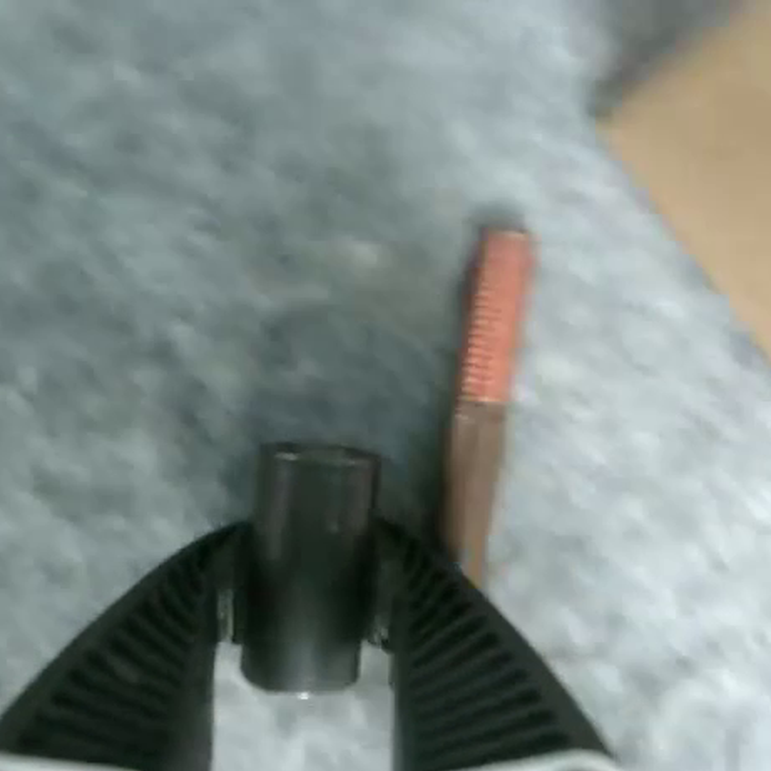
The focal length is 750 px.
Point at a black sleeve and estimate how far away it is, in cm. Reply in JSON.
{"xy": [310, 502], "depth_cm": 10.6}
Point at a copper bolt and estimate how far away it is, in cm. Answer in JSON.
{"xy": [482, 382], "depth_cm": 11.8}
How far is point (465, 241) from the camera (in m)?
0.123
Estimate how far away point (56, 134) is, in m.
0.117
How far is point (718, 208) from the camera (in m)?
0.109
